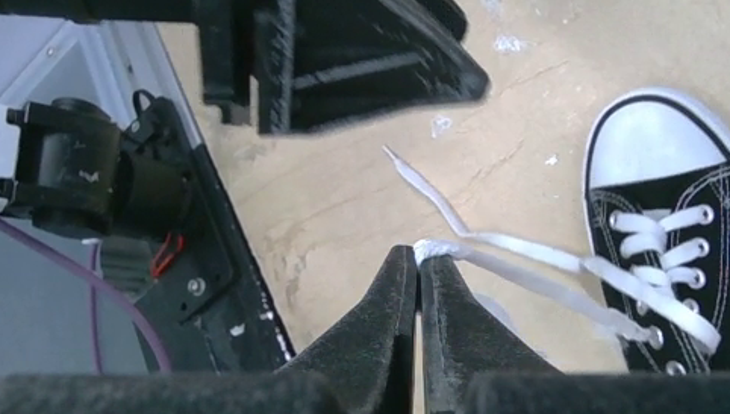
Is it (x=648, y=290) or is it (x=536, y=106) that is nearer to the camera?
(x=648, y=290)

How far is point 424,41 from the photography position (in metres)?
0.22

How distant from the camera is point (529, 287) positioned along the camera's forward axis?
38.7 cm

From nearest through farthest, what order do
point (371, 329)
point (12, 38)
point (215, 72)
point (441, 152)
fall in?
point (371, 329) → point (215, 72) → point (441, 152) → point (12, 38)

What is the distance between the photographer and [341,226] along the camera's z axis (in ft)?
1.56

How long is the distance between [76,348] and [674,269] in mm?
511

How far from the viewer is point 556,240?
1.255ft

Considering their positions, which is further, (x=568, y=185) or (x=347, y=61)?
(x=568, y=185)

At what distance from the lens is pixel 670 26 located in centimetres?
36.6

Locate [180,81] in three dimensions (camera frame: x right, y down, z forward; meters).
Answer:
(-0.165, -0.114, 0.610)

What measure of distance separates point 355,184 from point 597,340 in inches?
7.91

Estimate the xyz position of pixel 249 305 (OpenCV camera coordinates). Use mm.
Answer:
(-85, 74, 506)

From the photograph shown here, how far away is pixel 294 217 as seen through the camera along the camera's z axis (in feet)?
1.65

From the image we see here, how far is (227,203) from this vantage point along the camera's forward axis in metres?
0.55

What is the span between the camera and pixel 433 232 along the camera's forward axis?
43.2 cm

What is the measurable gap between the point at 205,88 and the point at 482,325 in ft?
0.46

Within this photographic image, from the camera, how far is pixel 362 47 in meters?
0.21

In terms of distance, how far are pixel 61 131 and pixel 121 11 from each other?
0.29 m

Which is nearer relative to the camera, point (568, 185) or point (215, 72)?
point (215, 72)

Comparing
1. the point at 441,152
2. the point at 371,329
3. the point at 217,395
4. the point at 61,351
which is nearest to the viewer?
the point at 217,395

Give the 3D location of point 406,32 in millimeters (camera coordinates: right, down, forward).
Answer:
(14, -56, 211)

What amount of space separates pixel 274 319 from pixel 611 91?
0.929ft

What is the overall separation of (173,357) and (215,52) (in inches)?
15.40
